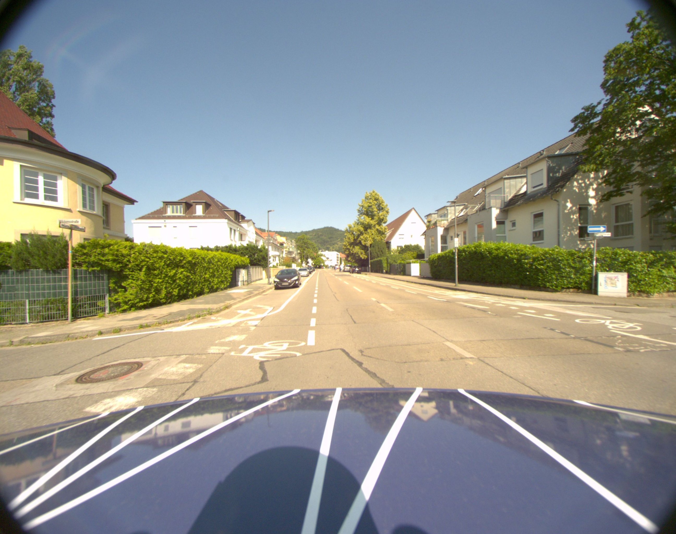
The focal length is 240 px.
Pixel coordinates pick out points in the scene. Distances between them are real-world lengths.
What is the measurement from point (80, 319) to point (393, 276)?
94.7 feet

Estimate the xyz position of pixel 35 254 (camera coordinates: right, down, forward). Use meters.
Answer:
(-8.18, -0.42, 6.38)

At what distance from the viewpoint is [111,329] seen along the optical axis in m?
6.43

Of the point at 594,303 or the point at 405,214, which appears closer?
the point at 594,303

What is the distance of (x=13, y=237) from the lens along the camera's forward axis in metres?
10.5

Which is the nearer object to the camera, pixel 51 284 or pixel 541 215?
pixel 51 284

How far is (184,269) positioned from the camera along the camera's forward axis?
10.8 m

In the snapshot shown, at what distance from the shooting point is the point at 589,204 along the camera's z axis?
16.0 m

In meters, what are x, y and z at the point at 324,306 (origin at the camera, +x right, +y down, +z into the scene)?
(-0.60, 1.47, 9.51)

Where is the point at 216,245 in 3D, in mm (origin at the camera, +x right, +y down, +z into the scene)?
(-16801, -3342, 32427)

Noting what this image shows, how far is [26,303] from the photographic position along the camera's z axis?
6.37 m

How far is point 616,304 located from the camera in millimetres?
9456

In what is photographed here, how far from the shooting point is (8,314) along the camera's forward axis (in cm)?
642

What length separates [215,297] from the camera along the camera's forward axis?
12424 millimetres

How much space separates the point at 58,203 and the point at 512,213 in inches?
1165

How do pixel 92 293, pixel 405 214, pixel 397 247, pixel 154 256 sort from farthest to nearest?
pixel 405 214 > pixel 397 247 > pixel 154 256 > pixel 92 293

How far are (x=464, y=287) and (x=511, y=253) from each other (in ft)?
11.8

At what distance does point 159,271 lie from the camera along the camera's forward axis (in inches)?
360

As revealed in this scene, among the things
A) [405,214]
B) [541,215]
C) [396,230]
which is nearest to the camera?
[541,215]

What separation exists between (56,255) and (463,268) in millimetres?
20849

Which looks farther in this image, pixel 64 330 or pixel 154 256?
pixel 154 256

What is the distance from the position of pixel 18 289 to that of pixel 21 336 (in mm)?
1259

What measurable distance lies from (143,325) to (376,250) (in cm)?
4683
